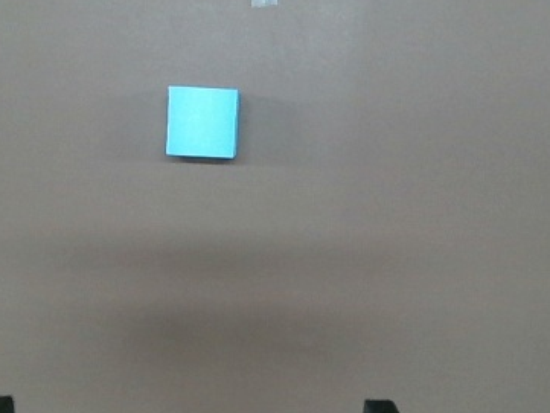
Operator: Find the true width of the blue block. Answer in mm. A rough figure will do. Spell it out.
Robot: fifty-nine millimetres
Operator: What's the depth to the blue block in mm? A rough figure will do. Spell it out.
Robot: five hundred ten millimetres
